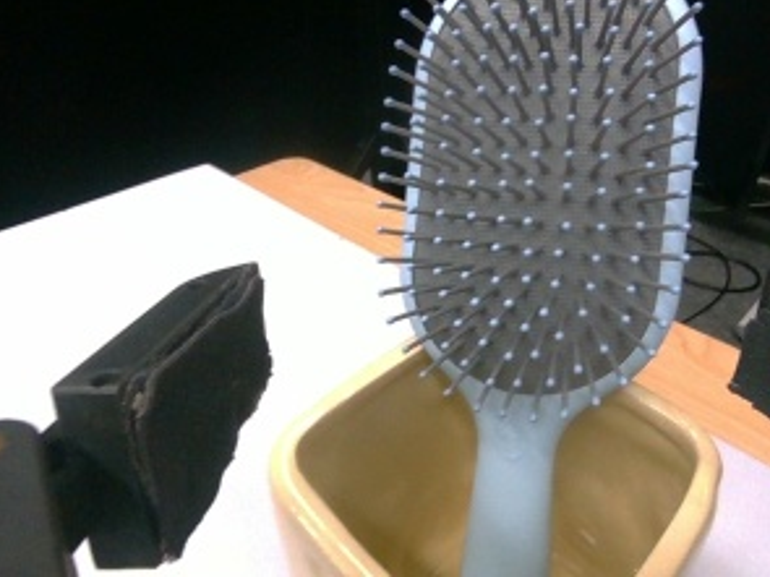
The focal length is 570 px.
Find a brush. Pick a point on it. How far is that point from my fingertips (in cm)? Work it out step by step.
Where the fingertips would meet: at (493, 296), depth: about 11.2 cm
Brush: at (552, 110), depth: about 12.0 cm
Forward = object depth - fingertip depth = 12.0 - 11.2 = 0.8 cm
Right of the fingertips: about 1.3 cm
Down from the fingertips: about -3.9 cm
Straight-line distance = sqrt(forward^2 + right^2 + down^2) = sqrt(0.8^2 + 1.3^2 + (-3.9)^2) = 4.2 cm
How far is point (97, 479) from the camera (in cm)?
6.2
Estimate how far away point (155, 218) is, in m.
0.44
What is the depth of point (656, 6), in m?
0.12
